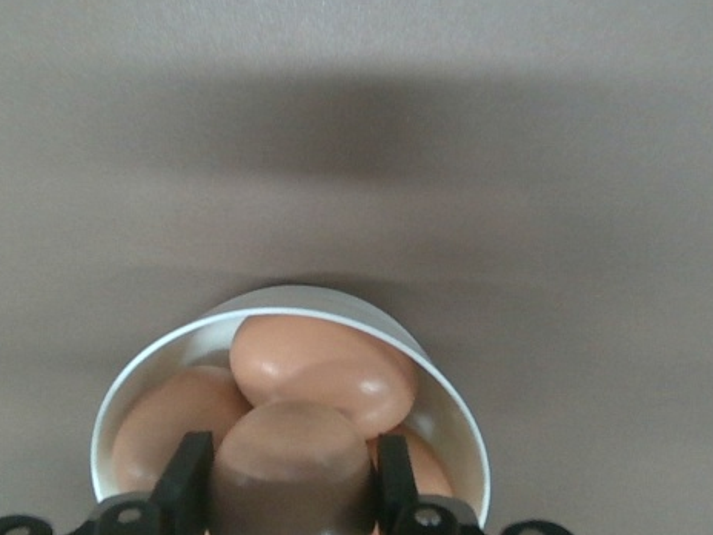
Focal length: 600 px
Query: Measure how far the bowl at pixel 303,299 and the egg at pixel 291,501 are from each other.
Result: Straight line: 6.5 cm.
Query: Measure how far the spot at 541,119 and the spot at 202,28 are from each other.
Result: Straight line: 10.7 cm.
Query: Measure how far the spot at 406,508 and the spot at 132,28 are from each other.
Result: Straight line: 15.6 cm.
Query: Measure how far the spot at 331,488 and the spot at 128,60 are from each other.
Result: Straight line: 14.0 cm.
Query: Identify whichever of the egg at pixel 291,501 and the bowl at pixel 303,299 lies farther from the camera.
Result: The bowl is more distant.
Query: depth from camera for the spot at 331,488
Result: The depth is 13.1 cm.
